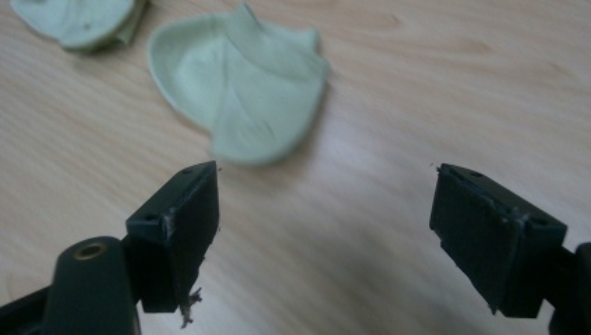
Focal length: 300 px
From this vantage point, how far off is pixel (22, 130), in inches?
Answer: 7.2 inches, roughly.
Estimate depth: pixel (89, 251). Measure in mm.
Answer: I'd estimate 61 millimetres.
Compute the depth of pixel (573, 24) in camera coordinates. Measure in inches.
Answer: Roughly 6.4 inches from the viewpoint.
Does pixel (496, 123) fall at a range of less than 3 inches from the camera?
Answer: no
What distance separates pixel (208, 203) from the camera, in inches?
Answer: I'd say 3.5 inches.
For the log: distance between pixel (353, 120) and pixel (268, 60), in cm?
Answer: About 6.4 centimetres, straight-line.
